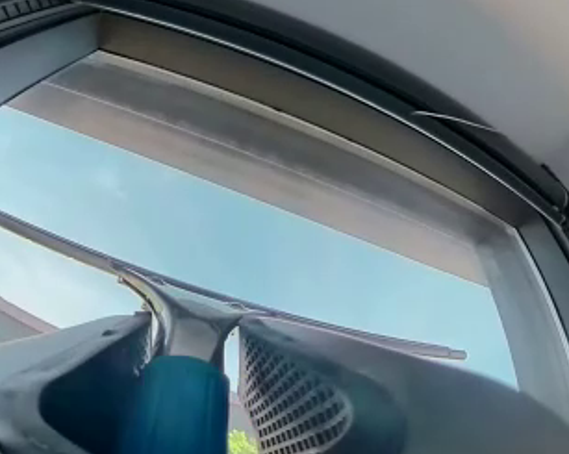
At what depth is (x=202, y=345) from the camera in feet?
0.328

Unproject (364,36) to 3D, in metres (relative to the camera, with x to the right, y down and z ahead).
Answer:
(0.111, -0.227, 0.310)

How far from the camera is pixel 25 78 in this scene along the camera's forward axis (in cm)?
15.4

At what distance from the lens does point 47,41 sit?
0.527 feet

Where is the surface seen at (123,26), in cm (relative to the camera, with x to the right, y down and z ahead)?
(-16.8, -22.4, 22.8)

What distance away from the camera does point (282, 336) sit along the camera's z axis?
97 millimetres

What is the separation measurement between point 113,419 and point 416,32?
44.1 cm

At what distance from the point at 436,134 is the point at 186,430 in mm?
341

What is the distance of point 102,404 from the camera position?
2.67 inches

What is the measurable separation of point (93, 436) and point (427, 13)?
456mm

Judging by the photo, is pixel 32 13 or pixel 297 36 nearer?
pixel 32 13

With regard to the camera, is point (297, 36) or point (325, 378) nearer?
point (325, 378)

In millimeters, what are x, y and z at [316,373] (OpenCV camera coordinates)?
(10, 42, 80)

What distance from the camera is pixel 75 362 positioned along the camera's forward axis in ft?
0.187

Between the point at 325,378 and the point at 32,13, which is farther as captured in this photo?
the point at 32,13

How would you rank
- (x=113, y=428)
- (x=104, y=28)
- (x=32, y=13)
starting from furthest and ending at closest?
(x=104, y=28), (x=32, y=13), (x=113, y=428)

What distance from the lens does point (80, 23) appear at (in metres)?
0.192

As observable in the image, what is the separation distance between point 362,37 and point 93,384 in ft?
1.320

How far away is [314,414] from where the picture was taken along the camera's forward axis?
0.083 metres

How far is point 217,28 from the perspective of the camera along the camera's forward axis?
0.676 feet

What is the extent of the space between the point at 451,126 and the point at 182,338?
355mm

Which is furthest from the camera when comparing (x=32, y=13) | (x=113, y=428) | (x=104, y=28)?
(x=104, y=28)

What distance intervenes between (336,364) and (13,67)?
292 millimetres
